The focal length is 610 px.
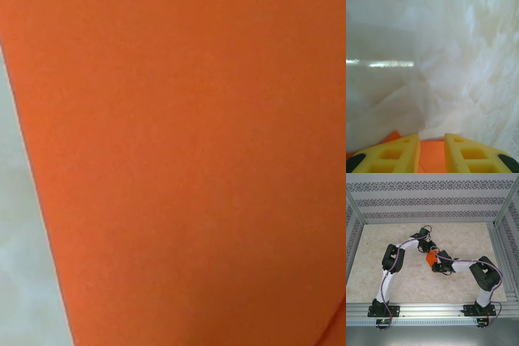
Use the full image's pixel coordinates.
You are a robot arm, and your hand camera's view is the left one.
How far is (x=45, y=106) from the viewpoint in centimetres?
9.6

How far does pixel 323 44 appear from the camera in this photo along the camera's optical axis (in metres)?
0.076

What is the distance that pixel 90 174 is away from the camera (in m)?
0.093

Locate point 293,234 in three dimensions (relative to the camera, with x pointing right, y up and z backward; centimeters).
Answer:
(1.5, -0.8, -7.8)

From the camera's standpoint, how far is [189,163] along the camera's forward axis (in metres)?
0.086

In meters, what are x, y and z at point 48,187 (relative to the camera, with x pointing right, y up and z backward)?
(-0.020, -0.002, -0.096)

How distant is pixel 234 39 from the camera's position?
0.269 feet

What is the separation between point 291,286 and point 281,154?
17mm

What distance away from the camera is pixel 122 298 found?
90mm

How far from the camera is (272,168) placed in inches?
3.14

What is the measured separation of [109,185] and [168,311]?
0.021 m

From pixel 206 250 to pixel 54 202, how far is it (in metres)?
0.027

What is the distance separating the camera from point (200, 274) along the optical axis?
0.275 feet

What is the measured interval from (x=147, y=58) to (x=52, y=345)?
50 millimetres

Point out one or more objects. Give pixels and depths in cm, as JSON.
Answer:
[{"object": "wedge", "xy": [274, 100], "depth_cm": 8.0}]
